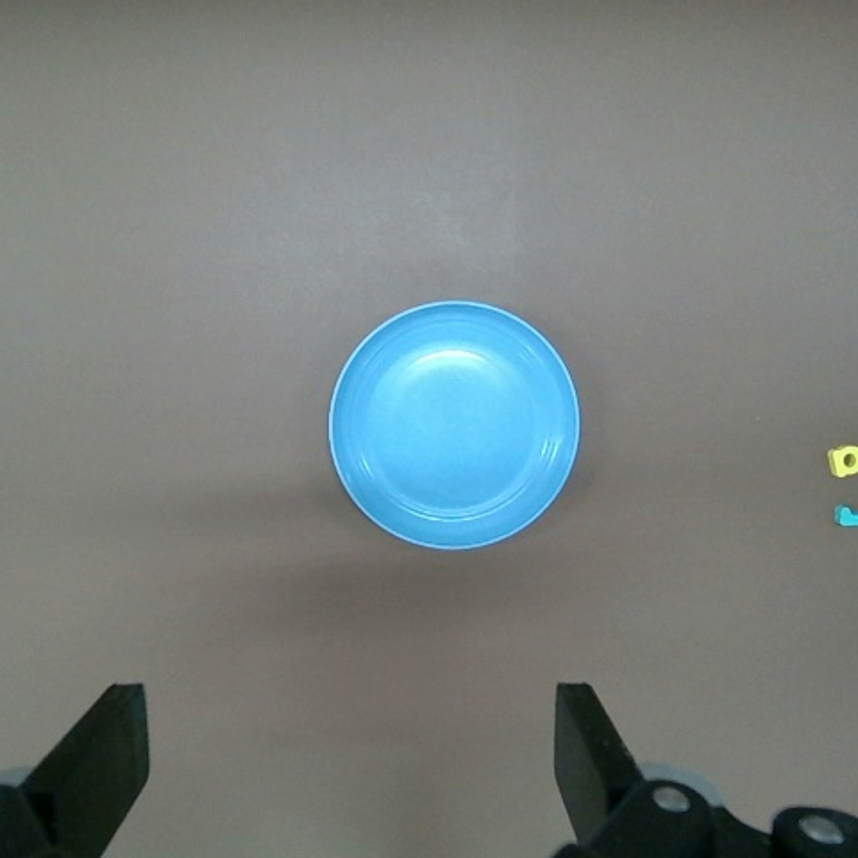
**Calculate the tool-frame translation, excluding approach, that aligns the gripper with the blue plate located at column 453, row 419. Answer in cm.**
right 5.5 cm, then up 4.1 cm

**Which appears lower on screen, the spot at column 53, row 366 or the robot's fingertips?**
the robot's fingertips

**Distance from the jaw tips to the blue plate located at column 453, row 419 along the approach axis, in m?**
0.407 m

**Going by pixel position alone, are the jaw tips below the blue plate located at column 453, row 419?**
yes

